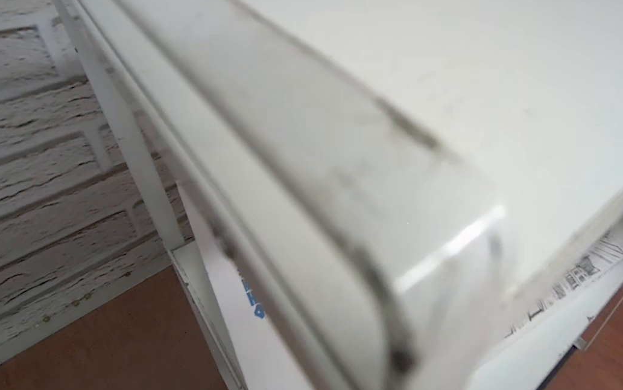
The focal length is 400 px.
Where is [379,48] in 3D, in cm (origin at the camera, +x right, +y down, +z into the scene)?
(1.5, -3.0, 8.6)

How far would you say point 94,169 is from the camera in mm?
432

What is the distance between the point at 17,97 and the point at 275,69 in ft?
1.243

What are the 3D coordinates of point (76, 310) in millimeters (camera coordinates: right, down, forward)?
(-233, 109, 486)

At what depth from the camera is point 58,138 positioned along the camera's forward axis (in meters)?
0.401

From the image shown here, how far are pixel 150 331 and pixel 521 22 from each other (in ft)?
1.450

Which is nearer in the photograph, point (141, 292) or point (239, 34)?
point (239, 34)

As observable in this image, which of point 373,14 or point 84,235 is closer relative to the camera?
point 373,14

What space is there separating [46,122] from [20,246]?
117 mm

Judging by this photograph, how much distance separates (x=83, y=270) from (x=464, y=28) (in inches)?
18.87

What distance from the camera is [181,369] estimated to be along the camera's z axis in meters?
0.419

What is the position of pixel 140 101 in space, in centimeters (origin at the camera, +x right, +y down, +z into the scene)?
(-2.5, -1.4, 6.9)

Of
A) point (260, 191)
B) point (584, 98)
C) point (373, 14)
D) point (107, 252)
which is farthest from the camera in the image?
point (107, 252)

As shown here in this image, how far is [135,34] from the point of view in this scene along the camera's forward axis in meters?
0.078

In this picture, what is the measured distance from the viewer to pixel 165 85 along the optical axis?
0.220 feet

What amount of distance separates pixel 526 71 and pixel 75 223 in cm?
45.8

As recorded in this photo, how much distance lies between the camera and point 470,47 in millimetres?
86

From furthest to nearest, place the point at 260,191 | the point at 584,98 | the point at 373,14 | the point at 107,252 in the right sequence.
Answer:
the point at 107,252 → the point at 373,14 → the point at 584,98 → the point at 260,191

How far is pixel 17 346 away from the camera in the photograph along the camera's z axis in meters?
0.464

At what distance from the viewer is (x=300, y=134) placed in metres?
0.054

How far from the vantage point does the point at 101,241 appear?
0.473 m

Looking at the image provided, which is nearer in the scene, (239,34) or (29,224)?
(239,34)

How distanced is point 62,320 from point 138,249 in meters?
0.089
